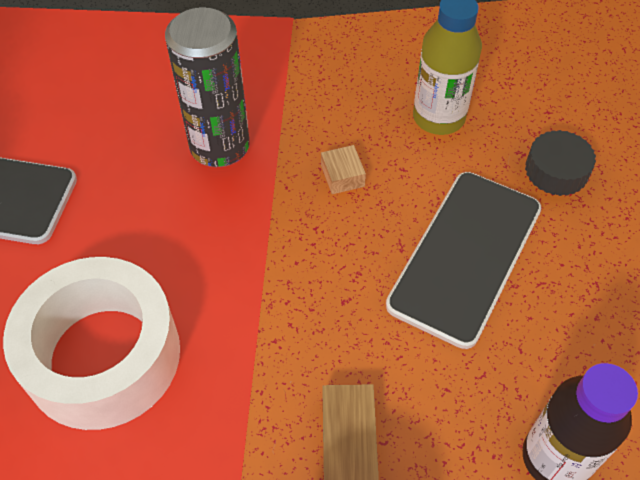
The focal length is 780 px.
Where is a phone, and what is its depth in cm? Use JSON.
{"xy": [464, 260], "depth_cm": 61.0}
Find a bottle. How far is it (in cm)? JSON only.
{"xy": [448, 68], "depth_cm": 62.6}
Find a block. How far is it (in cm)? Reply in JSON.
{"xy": [343, 169], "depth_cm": 64.8}
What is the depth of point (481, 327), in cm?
57.7
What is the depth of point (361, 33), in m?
0.766
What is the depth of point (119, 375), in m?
0.513
